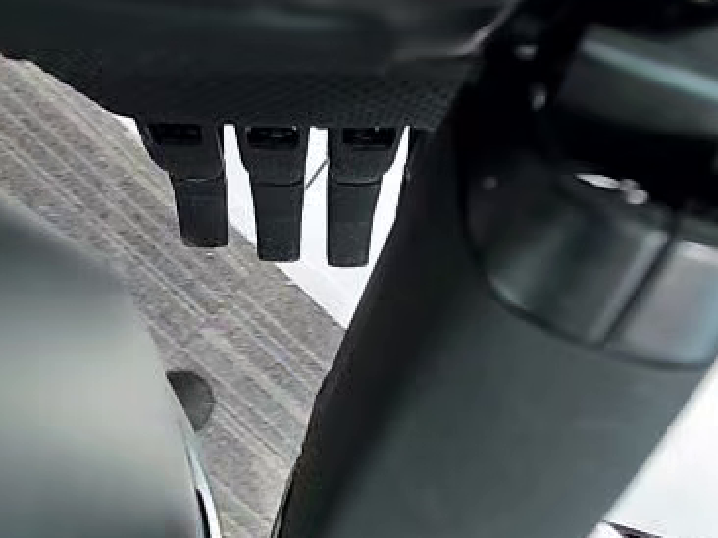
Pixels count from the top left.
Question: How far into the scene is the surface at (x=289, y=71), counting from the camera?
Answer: About 0.068 m from the camera.

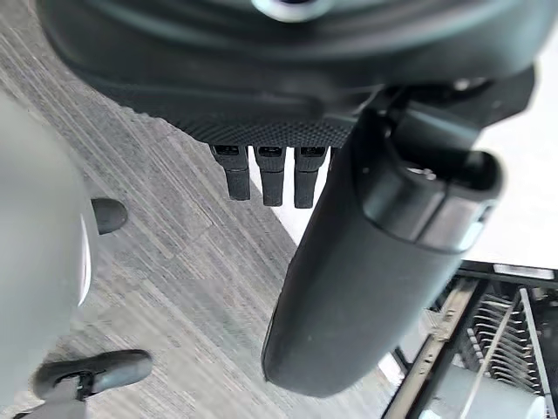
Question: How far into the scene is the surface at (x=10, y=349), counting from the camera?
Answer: About 0.150 m from the camera.

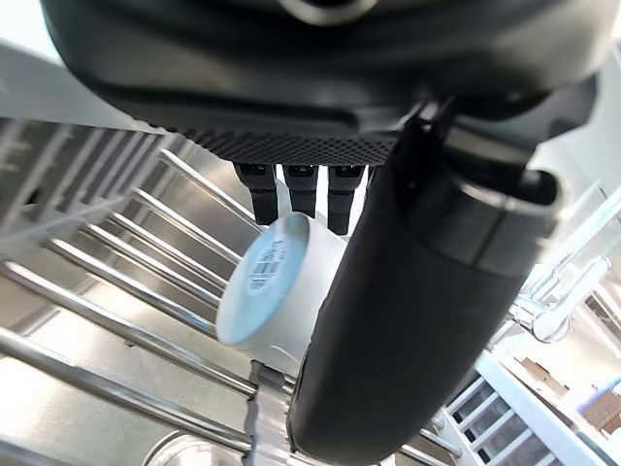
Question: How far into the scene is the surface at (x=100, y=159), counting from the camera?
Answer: About 0.144 m from the camera.

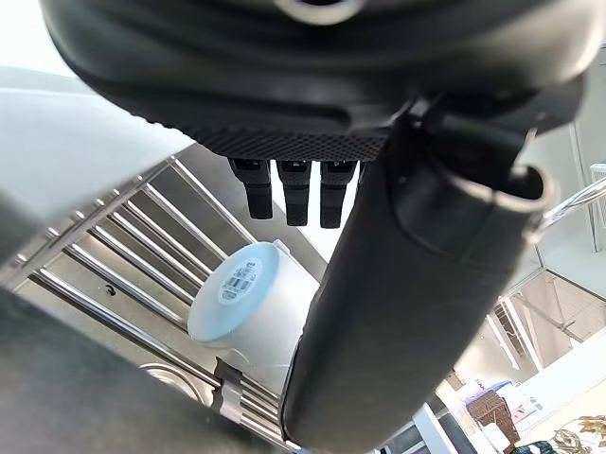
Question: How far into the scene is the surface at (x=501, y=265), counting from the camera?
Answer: About 0.048 m from the camera.

